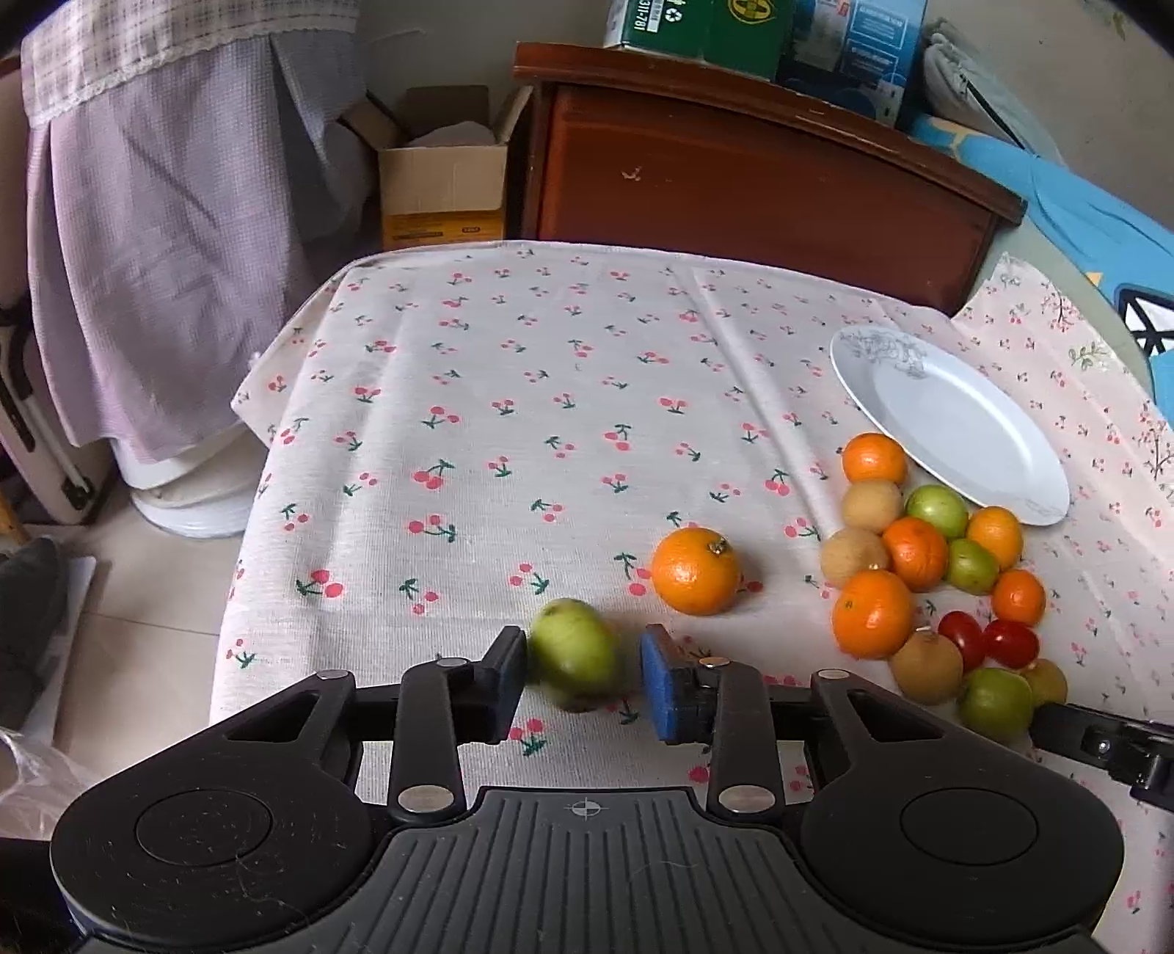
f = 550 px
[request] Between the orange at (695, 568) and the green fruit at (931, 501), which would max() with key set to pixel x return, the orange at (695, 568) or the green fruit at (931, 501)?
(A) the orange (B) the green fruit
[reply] (B) the green fruit
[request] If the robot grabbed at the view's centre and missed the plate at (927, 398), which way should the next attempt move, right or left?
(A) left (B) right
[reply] (B) right
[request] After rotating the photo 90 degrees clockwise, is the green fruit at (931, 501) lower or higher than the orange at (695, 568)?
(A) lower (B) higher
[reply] (A) lower
